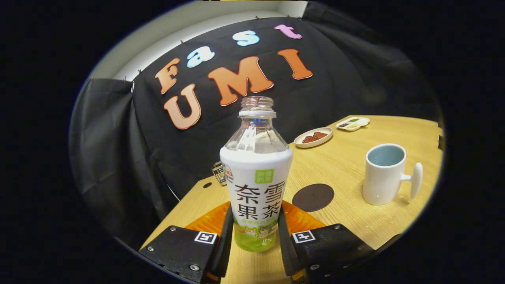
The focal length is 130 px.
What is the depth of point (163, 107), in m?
0.678
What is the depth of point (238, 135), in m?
0.097
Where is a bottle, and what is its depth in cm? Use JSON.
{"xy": [257, 152], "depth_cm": 8.5}
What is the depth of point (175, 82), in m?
0.641
